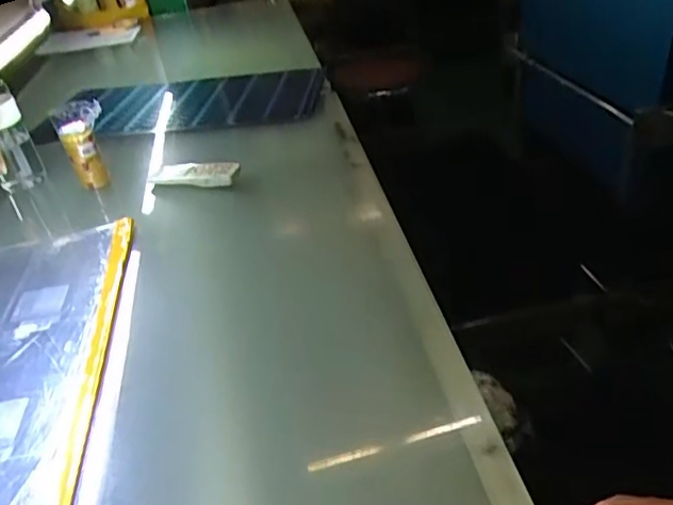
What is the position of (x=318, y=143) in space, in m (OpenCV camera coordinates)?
(-0.032, -0.198, 1.078)

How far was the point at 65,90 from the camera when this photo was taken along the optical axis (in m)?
1.87

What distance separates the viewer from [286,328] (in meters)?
0.94

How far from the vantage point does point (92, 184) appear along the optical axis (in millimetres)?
949

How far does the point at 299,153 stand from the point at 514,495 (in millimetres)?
767

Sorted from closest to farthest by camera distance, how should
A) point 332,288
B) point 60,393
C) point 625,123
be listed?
point 60,393 < point 332,288 < point 625,123

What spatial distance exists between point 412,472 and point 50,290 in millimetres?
568

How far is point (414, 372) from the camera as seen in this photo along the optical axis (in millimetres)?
686

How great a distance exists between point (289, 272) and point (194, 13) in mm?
1154

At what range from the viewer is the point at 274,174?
1.15 metres

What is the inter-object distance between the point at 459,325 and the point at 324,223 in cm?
48.1

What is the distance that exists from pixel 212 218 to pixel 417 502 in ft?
1.75

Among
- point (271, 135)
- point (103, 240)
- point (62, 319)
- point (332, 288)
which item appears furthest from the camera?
point (271, 135)

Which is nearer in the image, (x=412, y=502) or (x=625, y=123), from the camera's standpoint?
(x=412, y=502)

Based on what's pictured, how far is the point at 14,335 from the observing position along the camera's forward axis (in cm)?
69.3

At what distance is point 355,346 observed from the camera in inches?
36.05

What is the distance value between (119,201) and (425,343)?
0.62 metres

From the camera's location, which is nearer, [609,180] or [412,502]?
[412,502]

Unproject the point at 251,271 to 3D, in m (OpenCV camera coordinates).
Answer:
(-0.130, 0.029, 0.911)

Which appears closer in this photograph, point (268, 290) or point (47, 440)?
point (47, 440)

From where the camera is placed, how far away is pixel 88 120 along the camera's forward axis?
2.969 ft

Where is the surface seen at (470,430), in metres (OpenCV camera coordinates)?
(0.119, 0.159, 0.529)

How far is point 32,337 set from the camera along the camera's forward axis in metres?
0.69
